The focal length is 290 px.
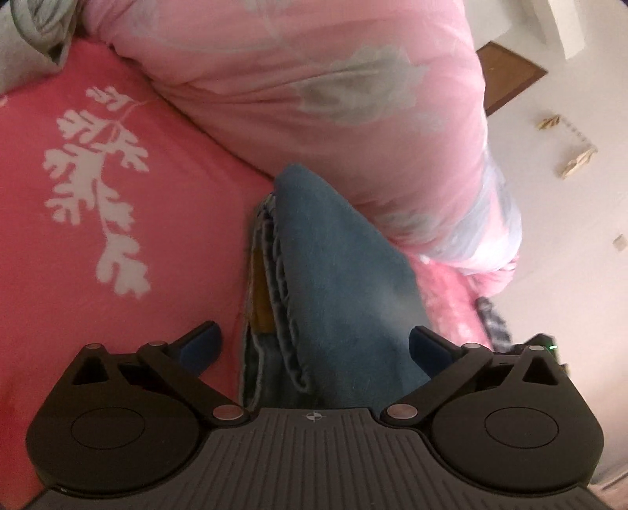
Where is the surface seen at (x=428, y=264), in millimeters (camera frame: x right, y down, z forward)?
(188, 9, 474)

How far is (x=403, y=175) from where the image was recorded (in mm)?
273

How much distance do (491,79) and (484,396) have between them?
2.890 m

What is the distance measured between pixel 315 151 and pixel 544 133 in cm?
219.3

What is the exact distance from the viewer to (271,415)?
0.062 m

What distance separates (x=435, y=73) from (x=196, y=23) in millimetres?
198

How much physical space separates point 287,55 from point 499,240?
1.787ft

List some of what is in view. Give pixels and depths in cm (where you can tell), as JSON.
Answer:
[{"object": "pink quilt", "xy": [314, 98], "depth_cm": 20.3}, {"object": "pink floral bedsheet", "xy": [98, 274]}]

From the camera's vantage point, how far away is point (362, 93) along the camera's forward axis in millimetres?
200

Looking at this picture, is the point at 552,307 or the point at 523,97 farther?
the point at 523,97

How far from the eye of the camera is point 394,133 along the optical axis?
0.765 ft

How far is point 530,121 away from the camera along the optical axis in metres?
1.590

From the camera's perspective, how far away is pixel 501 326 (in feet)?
2.351

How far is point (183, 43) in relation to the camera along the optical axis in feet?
0.511

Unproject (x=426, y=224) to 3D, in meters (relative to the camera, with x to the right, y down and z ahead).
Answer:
(0.143, -0.045, 0.363)

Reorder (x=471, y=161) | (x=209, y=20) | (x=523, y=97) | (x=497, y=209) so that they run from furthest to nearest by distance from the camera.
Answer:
(x=523, y=97)
(x=497, y=209)
(x=471, y=161)
(x=209, y=20)

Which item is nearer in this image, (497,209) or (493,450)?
(493,450)

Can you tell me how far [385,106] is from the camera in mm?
211
